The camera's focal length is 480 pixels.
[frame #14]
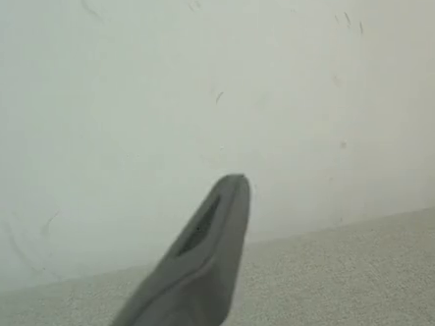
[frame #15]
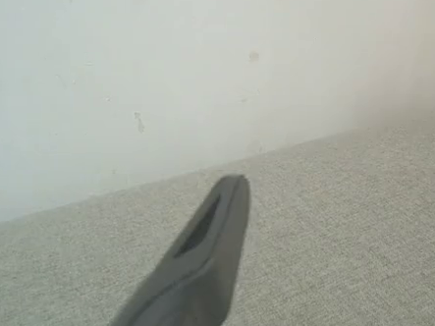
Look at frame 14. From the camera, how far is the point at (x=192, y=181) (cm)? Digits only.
60.6
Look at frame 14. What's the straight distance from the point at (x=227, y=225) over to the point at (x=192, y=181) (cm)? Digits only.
51.6
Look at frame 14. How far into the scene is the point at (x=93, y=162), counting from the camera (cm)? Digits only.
58.5
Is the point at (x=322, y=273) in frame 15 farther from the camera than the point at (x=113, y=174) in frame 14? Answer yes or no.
No
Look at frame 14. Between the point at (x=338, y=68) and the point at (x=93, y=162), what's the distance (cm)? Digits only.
29.3
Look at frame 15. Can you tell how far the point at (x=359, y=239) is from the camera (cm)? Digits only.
26.7
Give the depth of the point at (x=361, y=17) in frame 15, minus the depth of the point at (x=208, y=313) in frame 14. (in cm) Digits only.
42.9
